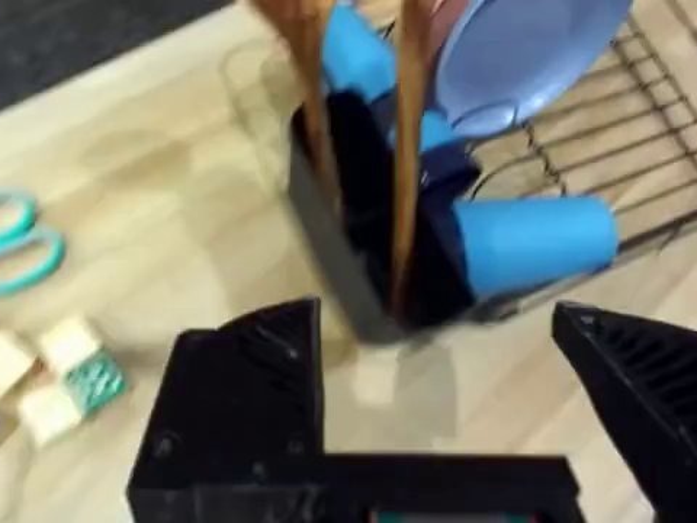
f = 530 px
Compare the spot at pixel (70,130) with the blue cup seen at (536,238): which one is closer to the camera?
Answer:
The blue cup seen at (536,238)
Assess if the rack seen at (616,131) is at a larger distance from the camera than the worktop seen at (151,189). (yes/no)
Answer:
Yes
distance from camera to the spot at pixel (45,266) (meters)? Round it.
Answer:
0.36 m
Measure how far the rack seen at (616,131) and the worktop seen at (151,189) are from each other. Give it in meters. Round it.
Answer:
0.44 m
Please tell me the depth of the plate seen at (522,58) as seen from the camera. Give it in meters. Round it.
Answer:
0.44 m
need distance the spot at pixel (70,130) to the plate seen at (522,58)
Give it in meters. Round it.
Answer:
0.37 m
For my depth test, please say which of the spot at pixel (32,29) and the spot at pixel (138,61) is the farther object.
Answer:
The spot at pixel (32,29)
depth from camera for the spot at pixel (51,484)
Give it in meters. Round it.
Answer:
0.33 m
